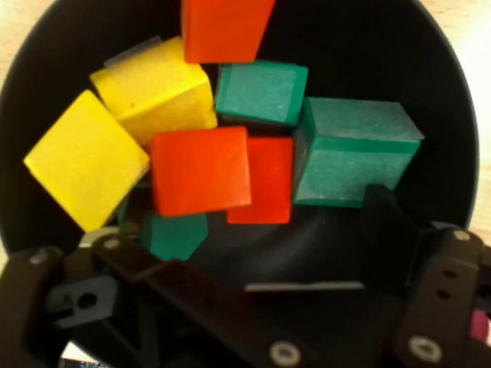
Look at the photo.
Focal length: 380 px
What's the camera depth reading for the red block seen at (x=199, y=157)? It's 151 mm away.
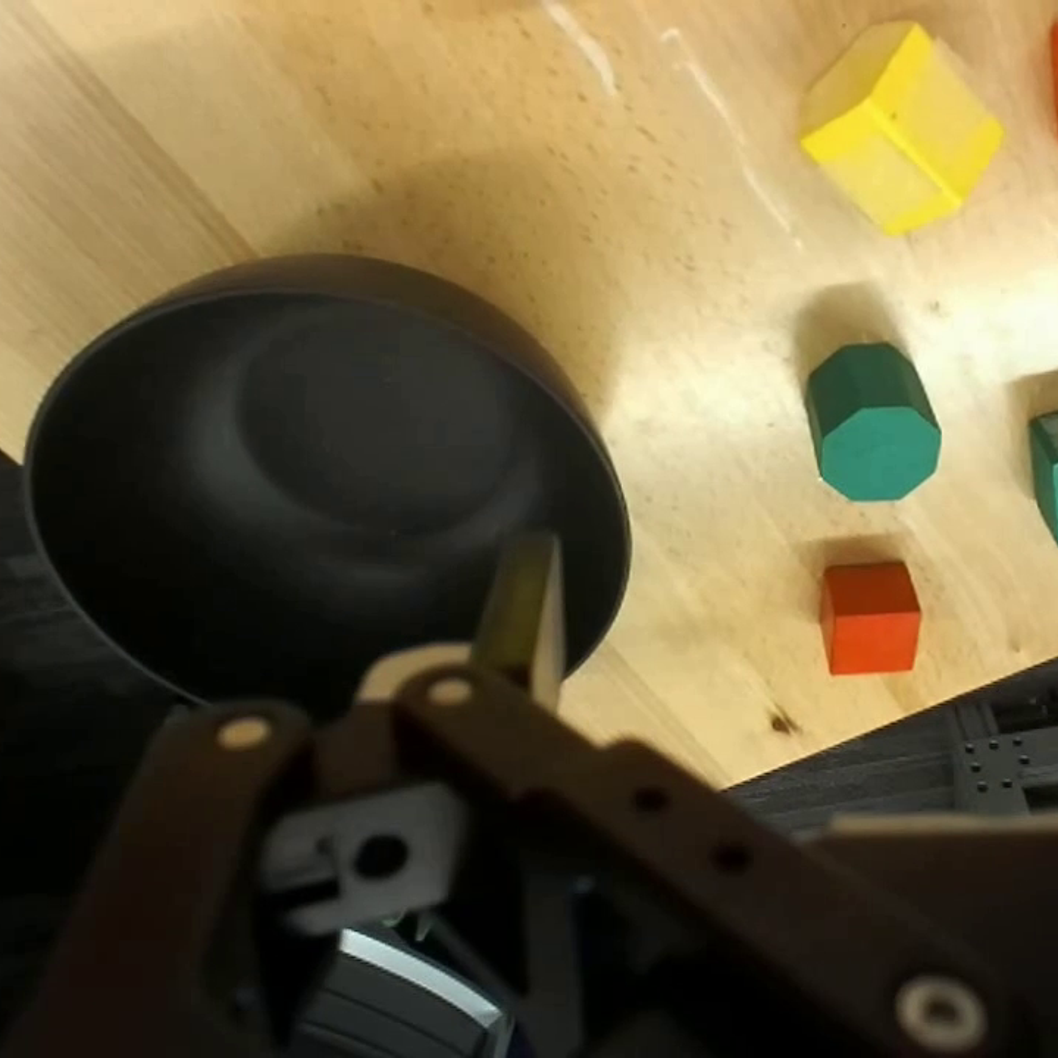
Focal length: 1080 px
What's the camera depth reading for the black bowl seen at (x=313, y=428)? It's 360 mm away.
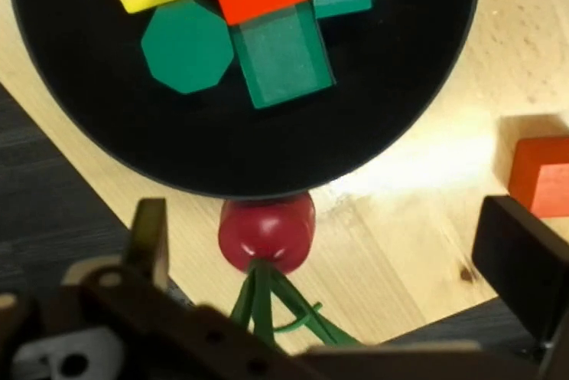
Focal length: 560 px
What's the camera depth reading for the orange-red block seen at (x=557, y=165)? It's 280 mm away.
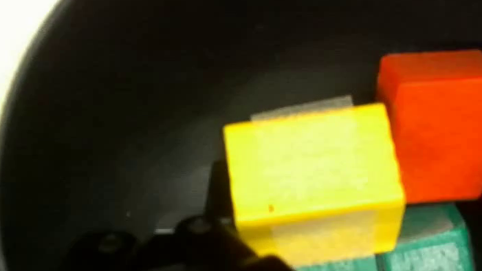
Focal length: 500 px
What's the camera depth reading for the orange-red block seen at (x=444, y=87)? It's 130 mm away.
